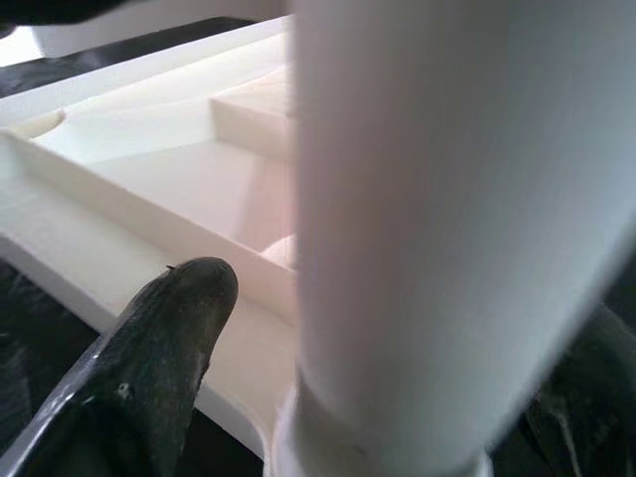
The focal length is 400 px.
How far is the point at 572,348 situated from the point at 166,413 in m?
0.066

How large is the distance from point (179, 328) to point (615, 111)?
2.76 inches

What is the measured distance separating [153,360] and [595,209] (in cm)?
6.7

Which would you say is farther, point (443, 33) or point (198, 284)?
point (198, 284)

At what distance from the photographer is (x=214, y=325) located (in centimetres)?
8.1

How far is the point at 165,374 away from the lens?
65mm

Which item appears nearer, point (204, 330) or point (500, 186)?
point (500, 186)

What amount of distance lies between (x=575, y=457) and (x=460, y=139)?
0.170ft

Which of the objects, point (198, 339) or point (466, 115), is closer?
point (466, 115)

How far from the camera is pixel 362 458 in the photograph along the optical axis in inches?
2.55

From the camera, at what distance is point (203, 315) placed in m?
0.078

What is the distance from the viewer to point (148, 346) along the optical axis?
6.4 centimetres

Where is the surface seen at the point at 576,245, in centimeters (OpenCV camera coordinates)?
(3.6, 0.2, 5.6)

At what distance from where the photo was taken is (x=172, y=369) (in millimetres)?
66

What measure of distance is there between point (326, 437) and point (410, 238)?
39 mm

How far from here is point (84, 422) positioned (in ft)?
0.181

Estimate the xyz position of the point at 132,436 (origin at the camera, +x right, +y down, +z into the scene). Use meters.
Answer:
(-0.027, 0.029, 0.059)

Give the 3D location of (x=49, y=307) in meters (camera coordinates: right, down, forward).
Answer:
(-0.126, 0.034, 0.189)

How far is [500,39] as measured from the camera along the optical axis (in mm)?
42

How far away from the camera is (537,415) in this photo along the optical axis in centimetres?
6.6
